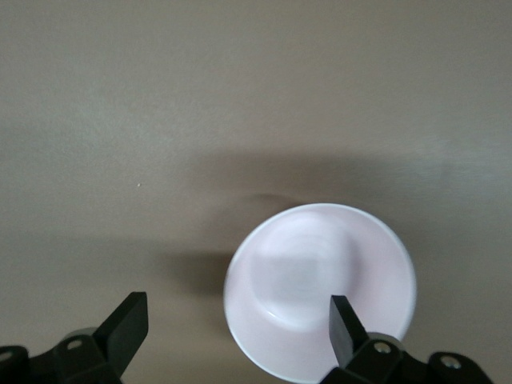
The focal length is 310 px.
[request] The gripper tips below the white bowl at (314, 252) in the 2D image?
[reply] yes
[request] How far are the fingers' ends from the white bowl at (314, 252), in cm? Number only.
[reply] 8.5
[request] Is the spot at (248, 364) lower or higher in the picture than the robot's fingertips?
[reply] lower
